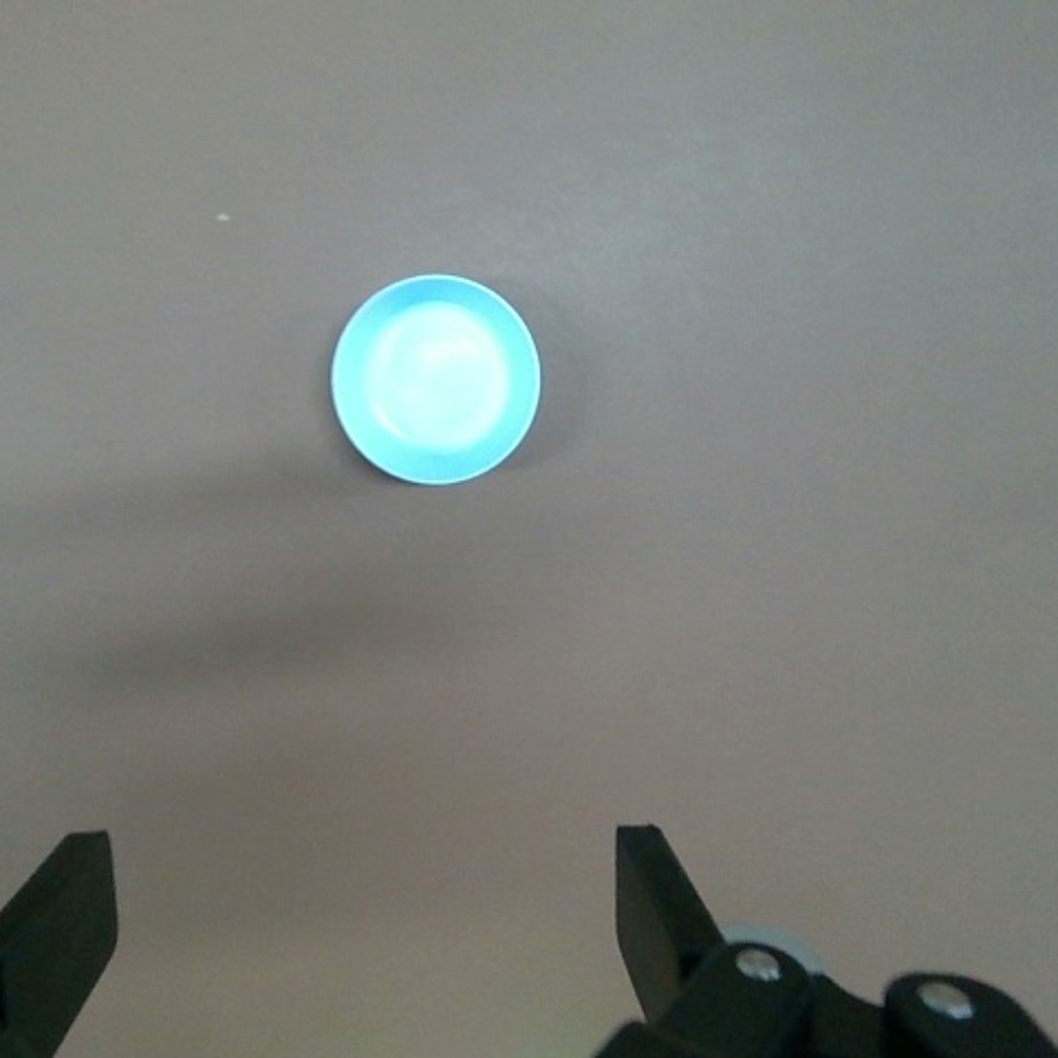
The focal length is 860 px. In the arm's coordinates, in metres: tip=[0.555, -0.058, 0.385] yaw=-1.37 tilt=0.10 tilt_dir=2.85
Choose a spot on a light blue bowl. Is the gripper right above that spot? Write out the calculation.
Light blue bowl: pixel (433, 358)
Spot straight below the gripper: (428, 502)
Offset right in the image ≈ 0.004 m
Offset up in the image ≈ 0.091 m
Image right, in the arm's axes = (cos(yaw), sin(yaw)) = (cos(-1.37), sin(-1.37)) = (0.199, -0.980)
Image up, in the arm's axes = (-sin(yaw), cos(yaw)) = (0.980, 0.199)
Move = offset right × image right + offset up × image up = 0.004 × (0.199, -0.980) + 0.091 × (0.980, 0.199) = (0.090, 0.014) m
Goal = tip + move = (0.555, -0.058) + (0.090, 0.014) = (0.645, -0.044) m
Distance to move = √(0.090² + 0.014²) = 0.091 m
Lined up (within 0.02 m)? 0.091 ≥ 0.02, so no
